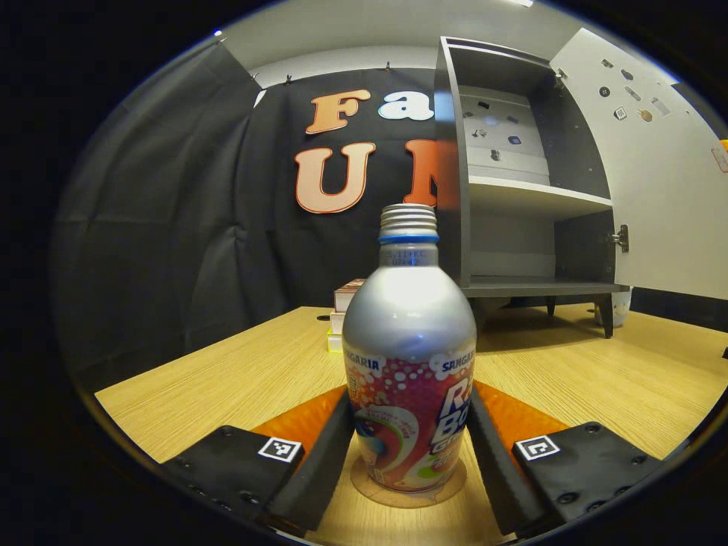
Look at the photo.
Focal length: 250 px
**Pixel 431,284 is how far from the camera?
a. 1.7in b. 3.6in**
b

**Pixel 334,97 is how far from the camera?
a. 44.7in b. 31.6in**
b

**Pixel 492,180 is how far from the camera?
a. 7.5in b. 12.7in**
b

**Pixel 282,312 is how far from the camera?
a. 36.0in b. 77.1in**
a

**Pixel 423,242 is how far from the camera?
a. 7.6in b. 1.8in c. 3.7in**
c

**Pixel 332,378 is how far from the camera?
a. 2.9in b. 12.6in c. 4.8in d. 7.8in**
b

